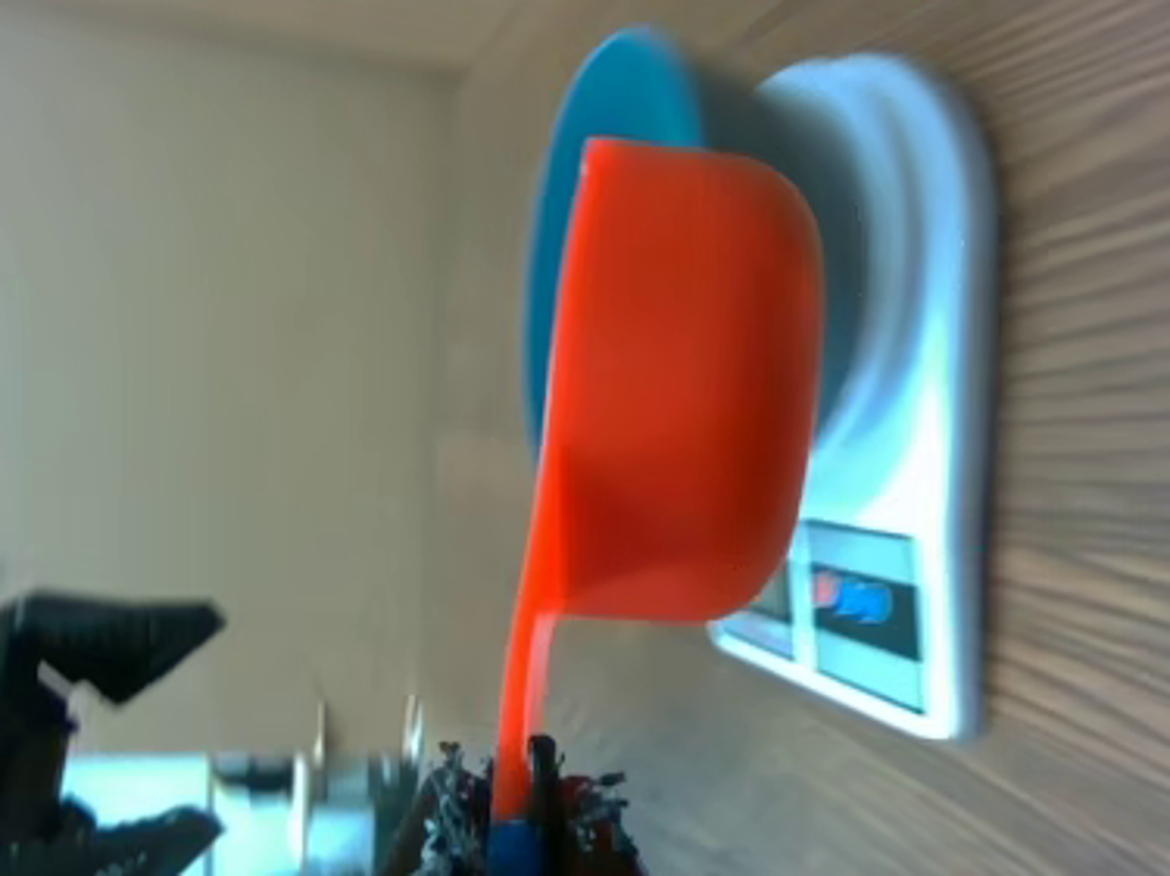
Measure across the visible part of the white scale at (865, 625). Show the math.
True size ~ 21.1 cm
Edges: (843, 702), (875, 57)
Size in the image = sqrt((875 - 843)**2 + (702 - 57)**2) = 646 px
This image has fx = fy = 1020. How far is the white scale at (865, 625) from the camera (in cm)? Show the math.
Depth = focal length * true size / size in the image = 1020 * 21.1 / 646 = 33.3 cm
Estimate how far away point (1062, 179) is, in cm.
28.0
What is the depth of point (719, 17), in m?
0.493
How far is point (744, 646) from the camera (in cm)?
41.3
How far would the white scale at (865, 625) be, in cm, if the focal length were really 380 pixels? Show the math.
Depth = focal length * true size / size in the image = 380 * 21.1 / 646 = 12.4 cm
